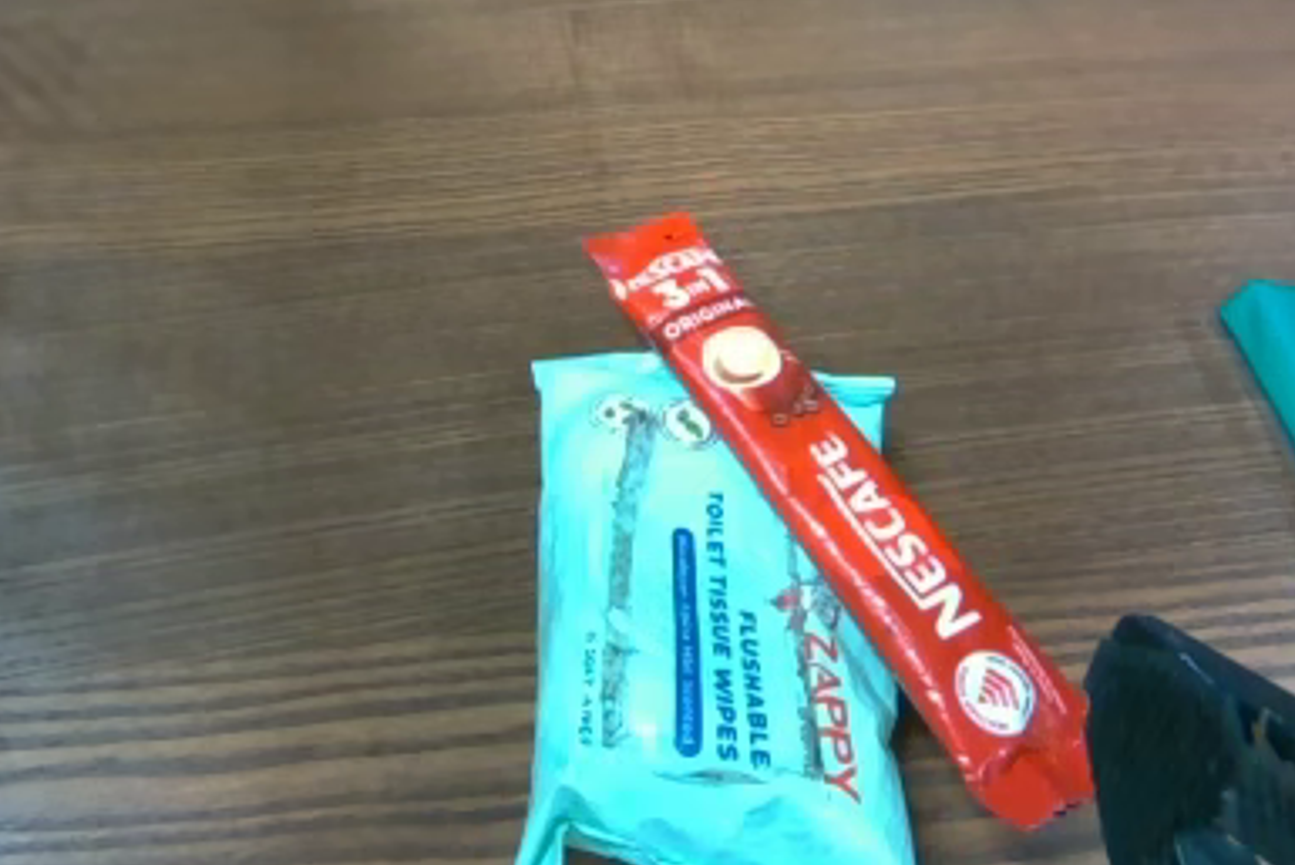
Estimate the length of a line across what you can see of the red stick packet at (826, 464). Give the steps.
Actual span ~ 15.1 cm
Opposite edges: (652, 224), (1071, 802)
Span in pixels = sqrt((1071 - 652)**2 + (802 - 224)**2) = 714 px
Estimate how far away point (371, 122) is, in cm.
34.1
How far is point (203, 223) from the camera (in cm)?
31.2
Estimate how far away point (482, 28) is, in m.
0.373
